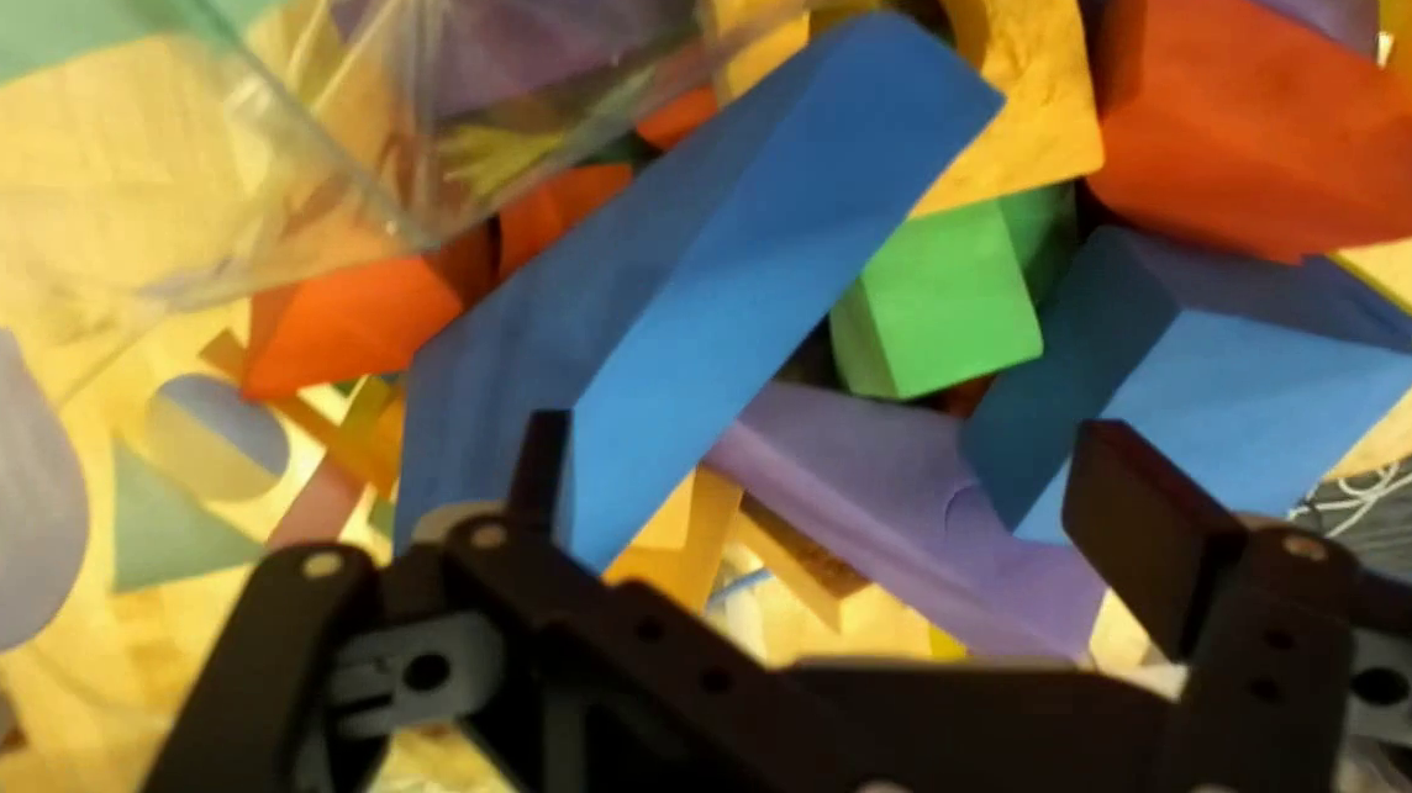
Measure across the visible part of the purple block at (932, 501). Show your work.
Physical size ≈ 4.3 cm
Edges: (876, 582), (963, 458)
Apparent size = √((963 - 876)² + (582 - 458)²) = 151 px
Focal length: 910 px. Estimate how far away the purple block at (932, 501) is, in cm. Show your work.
Depth = focal length · physical size / apparent size = 910 · 4.3 / 151 = 25.9 cm
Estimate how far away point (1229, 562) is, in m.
0.120
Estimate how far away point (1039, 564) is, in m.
0.249
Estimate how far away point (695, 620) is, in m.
0.091
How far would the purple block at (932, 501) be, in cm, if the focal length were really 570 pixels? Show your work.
Depth = focal length · physical size / apparent size = 570 · 4.3 / 151 = 16.2 cm
